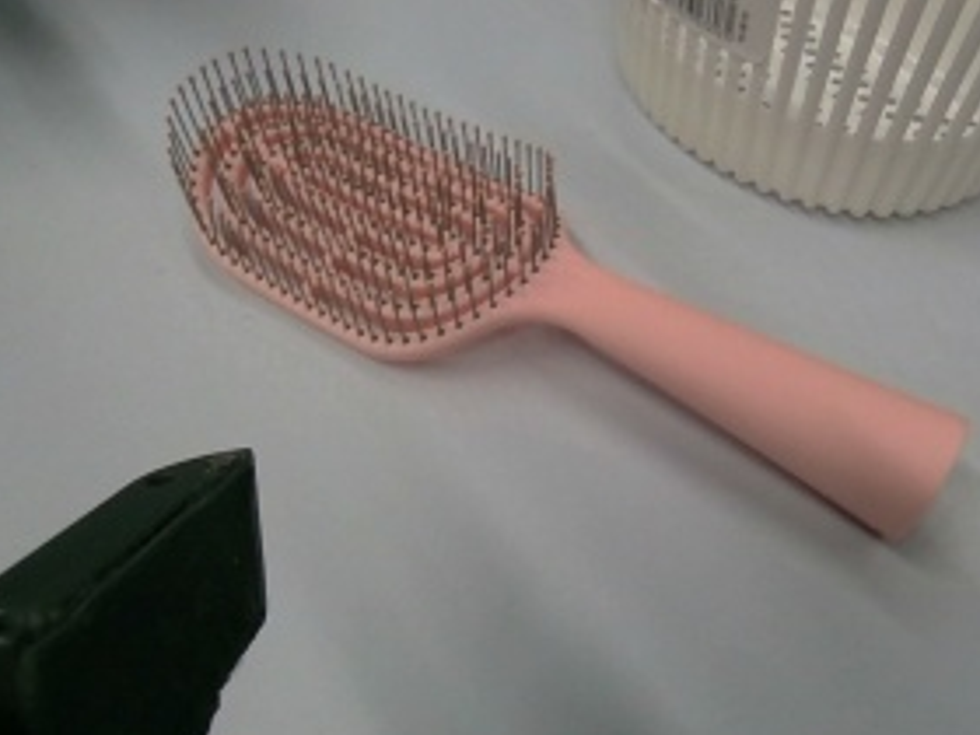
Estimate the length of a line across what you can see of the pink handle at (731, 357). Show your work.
Real span: about 10.6 cm
Edges: (557, 247), (939, 488)
Span in pixels = sqrt((939 - 557)^2 + (488 - 247)^2) = 452 px
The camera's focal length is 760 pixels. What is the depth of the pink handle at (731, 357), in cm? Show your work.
Depth = focal length * real span / span in pixels = 760 * 10.6 / 452 = 17.8 cm
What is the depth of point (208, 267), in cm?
22.7
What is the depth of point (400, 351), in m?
0.197
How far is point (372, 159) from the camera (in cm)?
23.4
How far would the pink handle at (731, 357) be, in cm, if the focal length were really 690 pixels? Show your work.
Depth = focal length * real span / span in pixels = 690 * 10.6 / 452 = 16.2 cm
